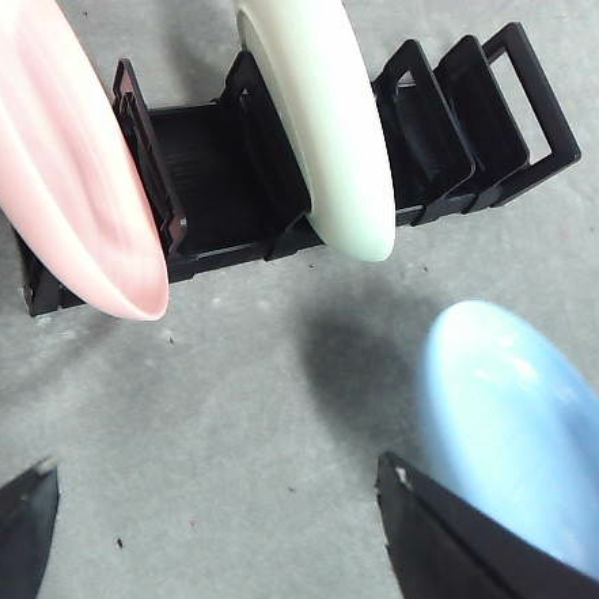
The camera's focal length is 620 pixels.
Question: One statement says the blue plate near column 527, row 421 is right of the image centre; another says it is left. Which should be accepted, the first or the second?
Answer: the first

Question: To look directly at the blue plate near column 527, row 421, should a person sharing the camera's viewpoint turn left or right?
Answer: right

